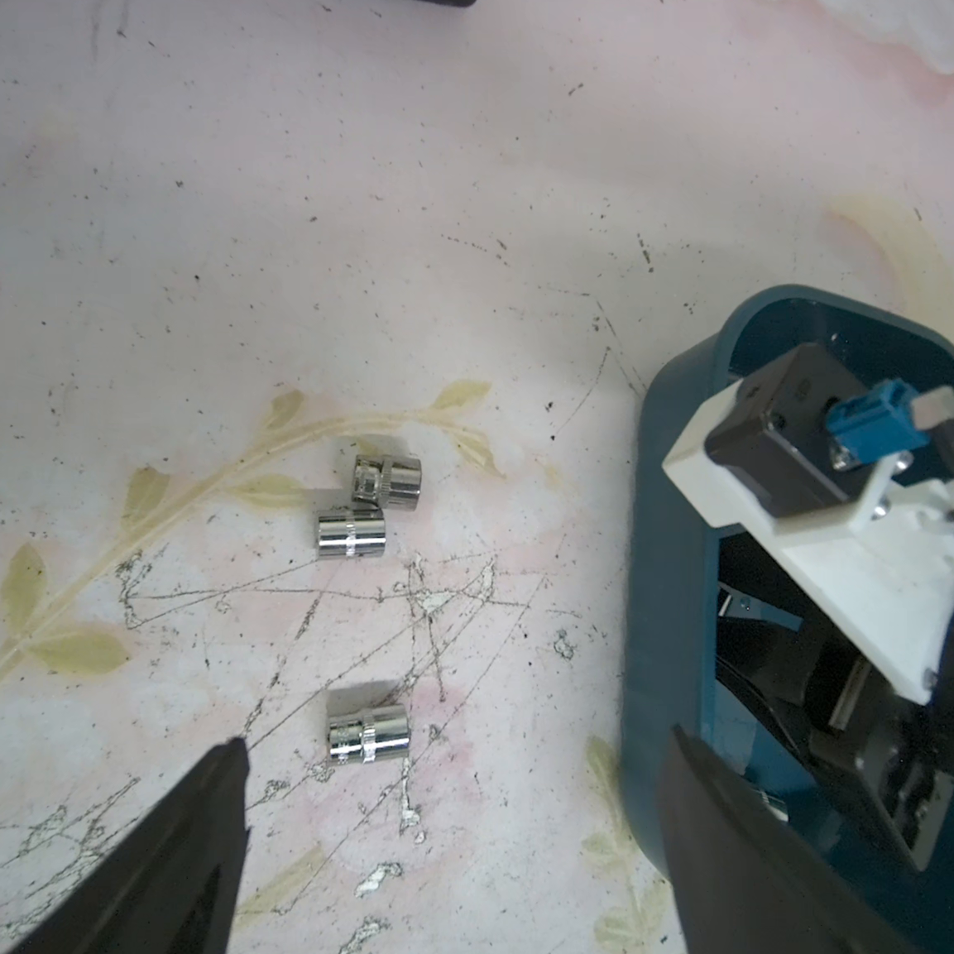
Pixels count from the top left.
Question: Robot, how far forward along the gripper's axis is the thin socket @ 388,477 from your fingertips? (in metres)
Answer: Estimated 0.12 meters.

Question: aligned with the thin socket @ 388,477 within 0.014 meters? Reply YES or NO.
Answer: NO

